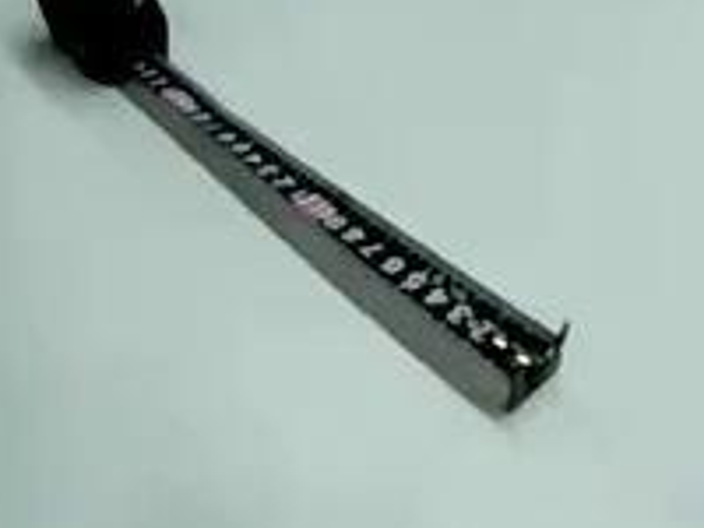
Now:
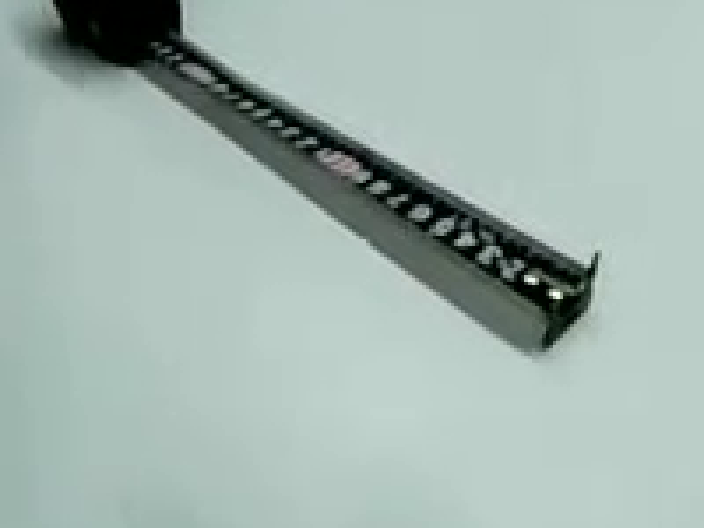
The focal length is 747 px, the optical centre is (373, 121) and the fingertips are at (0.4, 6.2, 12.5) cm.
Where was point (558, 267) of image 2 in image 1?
[528, 331]
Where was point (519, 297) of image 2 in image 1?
[485, 360]
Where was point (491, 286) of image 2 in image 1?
[458, 347]
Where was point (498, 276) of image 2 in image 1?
[466, 337]
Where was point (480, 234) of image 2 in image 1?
[452, 291]
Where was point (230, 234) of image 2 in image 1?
[203, 272]
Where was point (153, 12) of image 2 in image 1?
[139, 33]
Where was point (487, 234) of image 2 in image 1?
[459, 291]
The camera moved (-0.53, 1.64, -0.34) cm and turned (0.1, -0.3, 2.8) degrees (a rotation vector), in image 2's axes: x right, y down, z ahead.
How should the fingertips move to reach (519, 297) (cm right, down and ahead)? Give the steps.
Same point in image 1: (485, 360)
Lens distortion: too large to triangulate
Depth by eye ≈ 20.8 cm
Right of the camera ≈ 4.2 cm
Down from the camera ≈ 5.1 cm
Offset = (right, down, depth) − fingertips = (4.2, 5.1, 20.8) − (0.4, 6.2, 12.5) = (3.8, -1.1, 8.3) cm
Between the fingers? no
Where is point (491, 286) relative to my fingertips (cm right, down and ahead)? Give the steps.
Same point in image 1: (458, 347)
Lens distortion: small
Corrected for the turn = (458, 347) rotated by (-0.1, 0.3, -2.8) degrees = (473, 344)
Parallax in y = 344 − 286 = 58 px
Pixels from centre = 344 − 121 = 223 px
Depth = (focal length × move down − pixels from centre × move ahead) / parallax = (747 × 1.64 − 223 × (-0.34)) / 58 = (1225.08 − (-75.82)) / 58 = 1300.9 / 58 = 22.4 cm
Right of the camera = (x − centre x) × depth / focal length = (491 − 373) × 22.4 / 747 = 3.5 cm
Down from the camera = (y − centre y) × depth / focal length = (286 − 121) × 22.4 / 747 = 4.9 cm
Offset = (right, down, depth) − fingertips = (3.5, 4.9, 22.4) − (0.4, 6.2, 12.5) = (3.1, -1.3, 9.9) cm
Between the fingers? no
